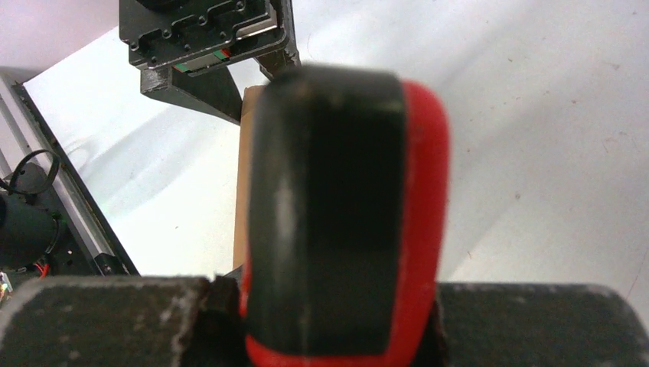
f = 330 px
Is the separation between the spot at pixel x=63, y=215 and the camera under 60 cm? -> yes
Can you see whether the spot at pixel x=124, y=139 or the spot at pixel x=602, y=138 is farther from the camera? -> The spot at pixel x=124, y=139, it's more distant.
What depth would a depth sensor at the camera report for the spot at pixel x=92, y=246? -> I'd say 34 cm.
